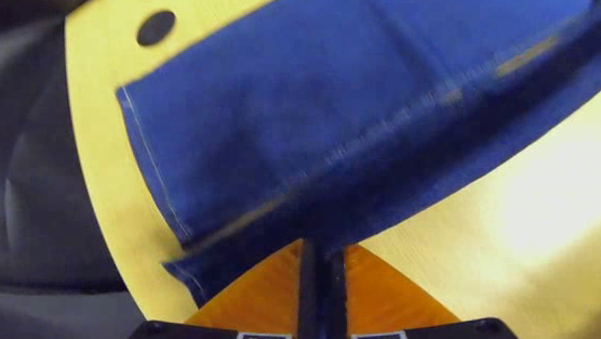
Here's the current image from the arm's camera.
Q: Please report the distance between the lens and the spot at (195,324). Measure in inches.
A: 3.7 in.
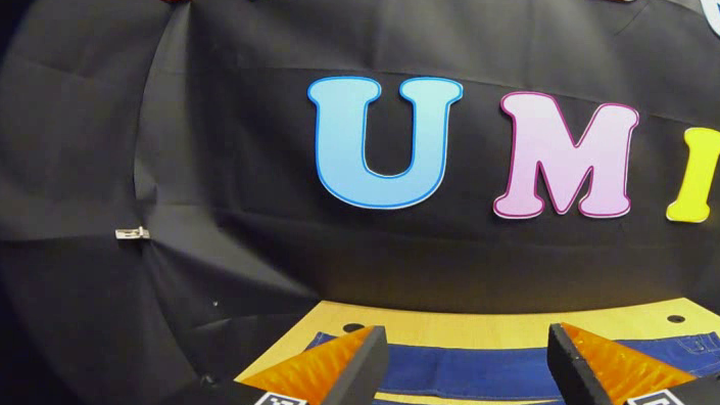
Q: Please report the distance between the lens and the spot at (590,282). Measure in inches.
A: 25.9 in.
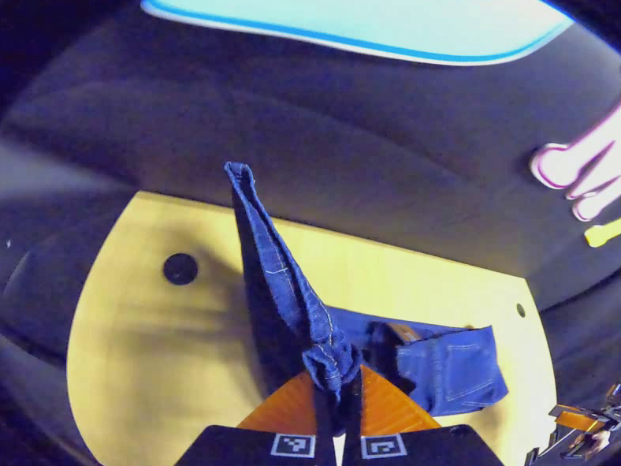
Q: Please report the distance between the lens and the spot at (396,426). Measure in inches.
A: 2.3 in.
